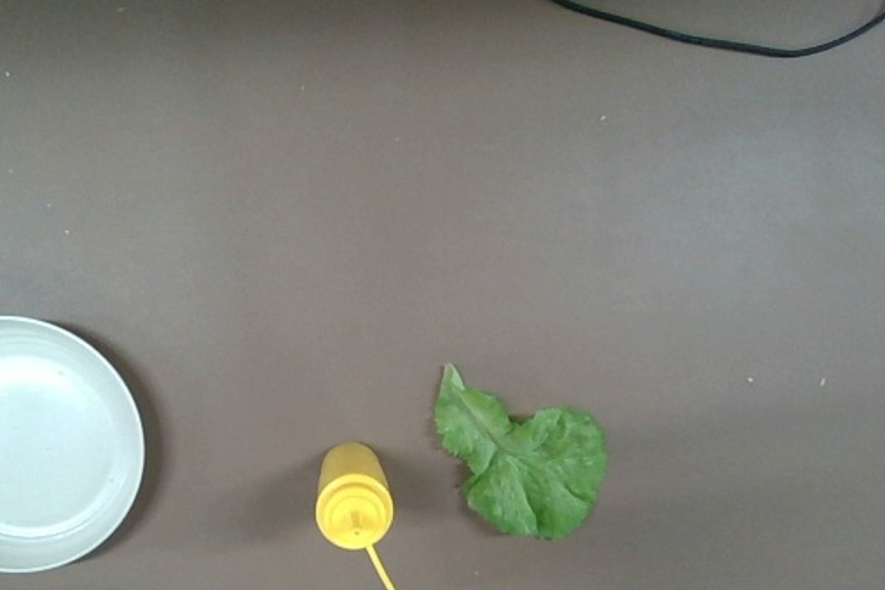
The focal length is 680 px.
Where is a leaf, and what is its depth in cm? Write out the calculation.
Position in the image: (538, 466)
Edges: (440, 435), (596, 490)
Size in the image = sqrt((596 - 440)^2 + (490 - 435)^2) = 165 px
Actual size: about 13.9 cm
Distance = focal length * actual size / size in the image = 680 * 13.9 / 165 = 57.3 cm
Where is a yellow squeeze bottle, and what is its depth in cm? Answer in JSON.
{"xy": [353, 498], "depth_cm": 40.5}
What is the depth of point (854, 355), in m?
0.574
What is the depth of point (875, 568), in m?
0.595
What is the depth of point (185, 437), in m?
0.543
